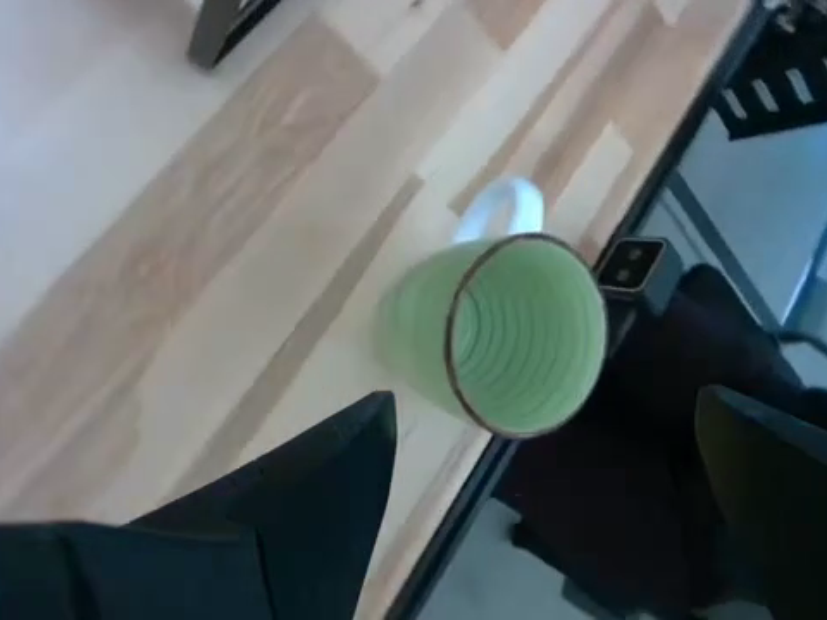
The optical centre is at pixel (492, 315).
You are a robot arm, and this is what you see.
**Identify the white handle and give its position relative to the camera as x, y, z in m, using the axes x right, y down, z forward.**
(0.009, -0.060, 0.268)

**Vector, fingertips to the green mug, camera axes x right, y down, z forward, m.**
(-0.010, -0.022, 0.204)

